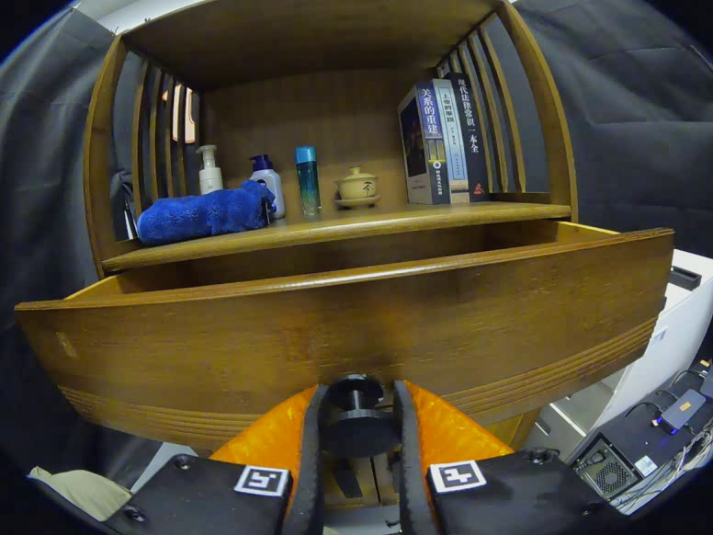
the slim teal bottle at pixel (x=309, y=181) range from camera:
0.545 m
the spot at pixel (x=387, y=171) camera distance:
0.622 m
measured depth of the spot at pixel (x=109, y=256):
0.276 m
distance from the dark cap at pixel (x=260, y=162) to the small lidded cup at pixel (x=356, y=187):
0.198 m
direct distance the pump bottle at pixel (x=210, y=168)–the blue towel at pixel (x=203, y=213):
0.263 m
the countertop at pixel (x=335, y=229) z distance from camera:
0.271 m
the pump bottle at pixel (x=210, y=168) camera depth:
0.520 m
